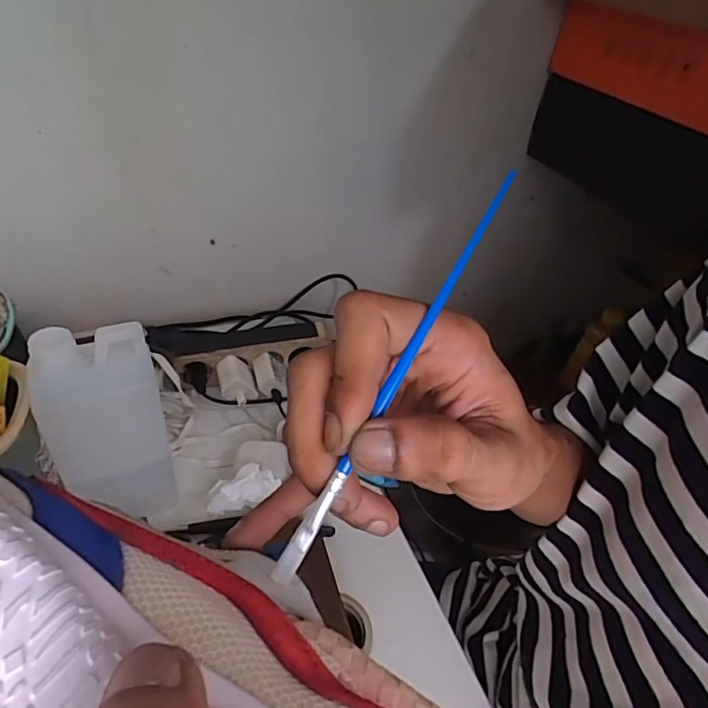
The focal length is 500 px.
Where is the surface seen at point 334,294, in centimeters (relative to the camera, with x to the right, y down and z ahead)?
(-3.1, -9.3, 79.1)

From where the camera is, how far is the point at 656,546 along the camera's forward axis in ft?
0.869

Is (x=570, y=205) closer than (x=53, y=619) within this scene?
No

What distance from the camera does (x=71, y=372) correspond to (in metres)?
0.366

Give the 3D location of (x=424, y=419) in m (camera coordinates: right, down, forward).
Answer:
(0.023, 0.021, 0.162)

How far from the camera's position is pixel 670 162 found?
0.651 meters

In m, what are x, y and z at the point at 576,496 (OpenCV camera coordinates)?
(0.153, 0.098, 0.345)

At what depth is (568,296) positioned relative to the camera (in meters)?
1.019

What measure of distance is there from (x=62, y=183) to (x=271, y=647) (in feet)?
1.941

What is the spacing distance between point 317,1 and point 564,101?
35.4cm

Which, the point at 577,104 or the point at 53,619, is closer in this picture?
the point at 53,619

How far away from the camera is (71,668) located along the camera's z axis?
97 millimetres

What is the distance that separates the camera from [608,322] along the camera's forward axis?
868 mm

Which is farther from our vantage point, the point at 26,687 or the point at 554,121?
the point at 554,121

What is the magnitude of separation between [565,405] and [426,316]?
258 millimetres

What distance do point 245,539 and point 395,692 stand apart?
0.267 ft

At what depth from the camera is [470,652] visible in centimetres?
45.6

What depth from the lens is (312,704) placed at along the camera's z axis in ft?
0.377

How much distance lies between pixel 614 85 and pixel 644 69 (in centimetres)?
4.1

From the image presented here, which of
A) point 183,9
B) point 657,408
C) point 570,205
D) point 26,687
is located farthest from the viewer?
point 570,205

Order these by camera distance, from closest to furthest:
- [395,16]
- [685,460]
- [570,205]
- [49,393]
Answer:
[685,460] < [49,393] < [395,16] < [570,205]

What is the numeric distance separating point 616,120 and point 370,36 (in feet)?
1.080

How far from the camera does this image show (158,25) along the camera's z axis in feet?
1.733
